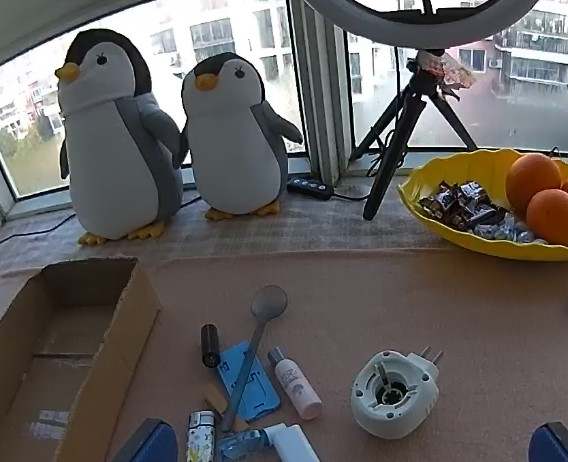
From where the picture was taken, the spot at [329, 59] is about 20.1 in away.
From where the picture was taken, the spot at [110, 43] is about 19.4 in away.
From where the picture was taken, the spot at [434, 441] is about 10.6 in away.
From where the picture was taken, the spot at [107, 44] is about 19.3 in away.
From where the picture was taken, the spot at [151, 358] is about 15.4 in away.
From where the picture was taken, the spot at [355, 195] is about 22.2 in away.
